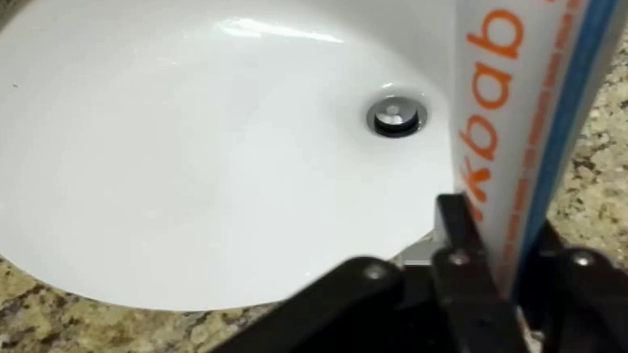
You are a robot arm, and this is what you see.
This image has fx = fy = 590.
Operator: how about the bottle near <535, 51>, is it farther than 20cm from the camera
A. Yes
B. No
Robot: B. No
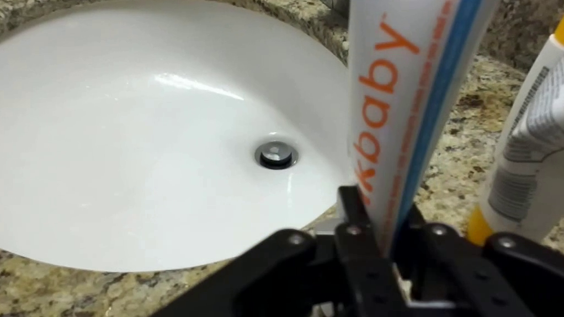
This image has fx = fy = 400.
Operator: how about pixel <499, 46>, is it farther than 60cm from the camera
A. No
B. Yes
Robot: A. No
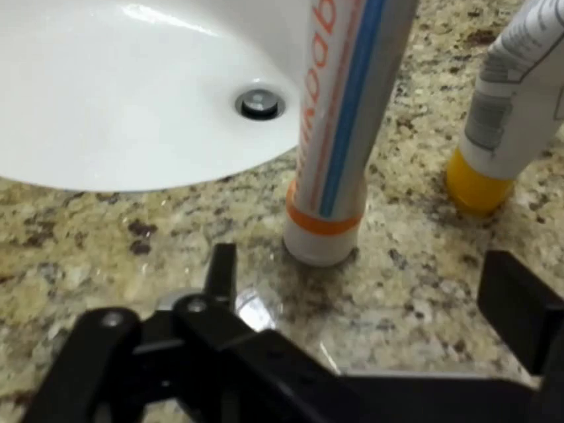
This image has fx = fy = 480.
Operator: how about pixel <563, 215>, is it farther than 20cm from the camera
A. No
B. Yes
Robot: B. Yes
